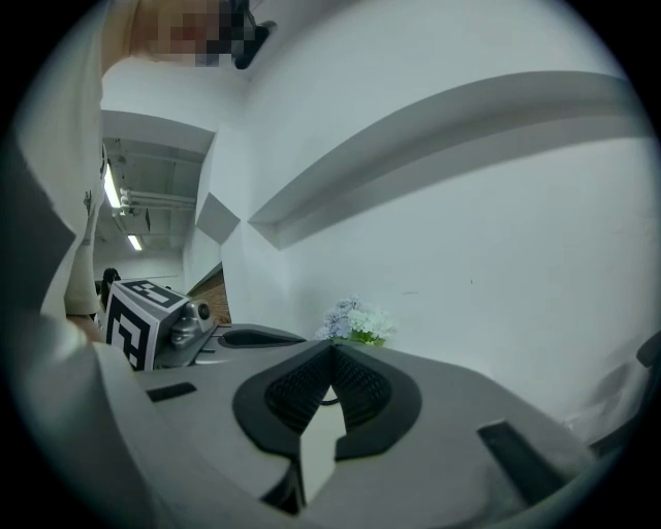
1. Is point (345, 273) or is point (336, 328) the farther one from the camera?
Point (345, 273)
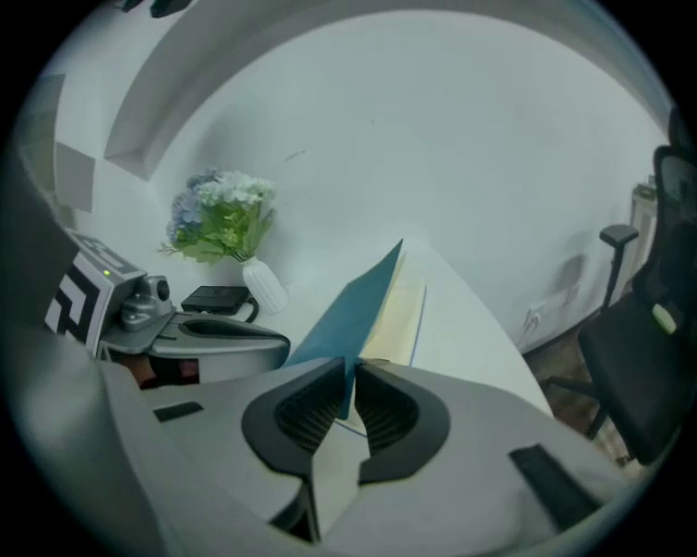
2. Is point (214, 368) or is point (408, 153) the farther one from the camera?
Point (408, 153)
